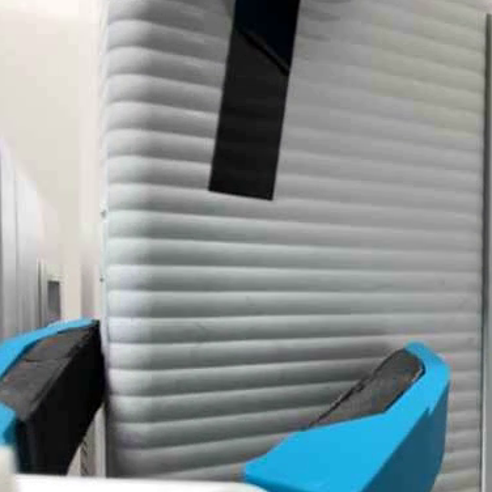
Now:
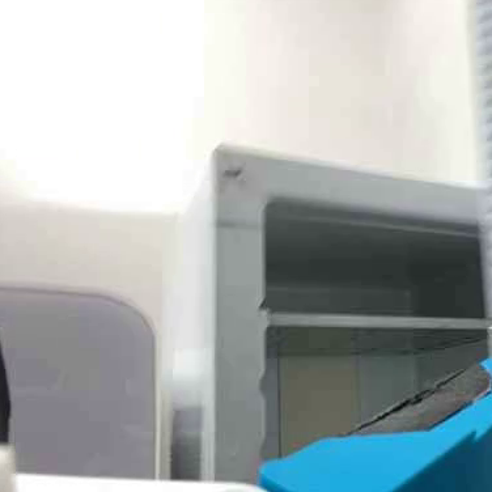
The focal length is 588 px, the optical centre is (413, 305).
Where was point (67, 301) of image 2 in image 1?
out of view
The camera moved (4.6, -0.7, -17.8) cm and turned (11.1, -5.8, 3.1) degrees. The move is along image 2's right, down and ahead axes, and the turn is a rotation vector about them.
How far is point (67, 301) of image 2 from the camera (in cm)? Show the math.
Same point in image 1: out of view, so can't triangulate
Depth ≈ 32.8 cm
